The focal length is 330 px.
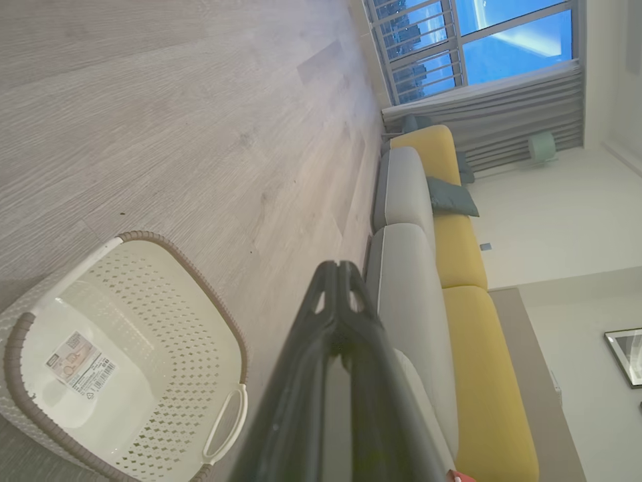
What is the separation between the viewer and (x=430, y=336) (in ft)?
4.34

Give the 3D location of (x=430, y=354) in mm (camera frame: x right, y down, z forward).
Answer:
(425, 444, 1254)

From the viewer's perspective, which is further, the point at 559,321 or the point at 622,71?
the point at 622,71

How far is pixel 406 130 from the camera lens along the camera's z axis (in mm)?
3544

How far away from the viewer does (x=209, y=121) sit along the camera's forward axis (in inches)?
32.91

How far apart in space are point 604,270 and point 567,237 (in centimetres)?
45.1

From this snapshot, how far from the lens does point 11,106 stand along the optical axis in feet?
1.46

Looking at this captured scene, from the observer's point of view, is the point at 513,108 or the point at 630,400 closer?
the point at 630,400

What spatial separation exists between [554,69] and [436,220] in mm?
2228

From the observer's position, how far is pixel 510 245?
9.338 ft

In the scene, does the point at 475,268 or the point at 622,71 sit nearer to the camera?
the point at 475,268

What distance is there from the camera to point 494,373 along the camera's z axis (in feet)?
5.50

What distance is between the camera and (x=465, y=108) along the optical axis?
3.57 meters

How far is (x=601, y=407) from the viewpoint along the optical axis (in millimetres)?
1926

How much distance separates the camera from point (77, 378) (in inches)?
17.84

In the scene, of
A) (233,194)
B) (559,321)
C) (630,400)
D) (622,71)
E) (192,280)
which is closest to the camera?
(192,280)

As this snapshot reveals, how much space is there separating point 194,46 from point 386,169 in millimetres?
2081

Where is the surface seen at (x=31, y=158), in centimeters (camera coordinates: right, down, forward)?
(-39.9, -11.3, 46.1)

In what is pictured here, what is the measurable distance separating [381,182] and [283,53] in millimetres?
1396

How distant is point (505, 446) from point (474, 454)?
14.1 centimetres

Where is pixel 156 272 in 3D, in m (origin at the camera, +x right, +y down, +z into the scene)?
(-0.236, 0.044, 0.484)

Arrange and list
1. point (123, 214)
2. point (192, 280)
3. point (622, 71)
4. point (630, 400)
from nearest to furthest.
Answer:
point (192, 280)
point (123, 214)
point (630, 400)
point (622, 71)

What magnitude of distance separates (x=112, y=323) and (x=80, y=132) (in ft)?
1.00
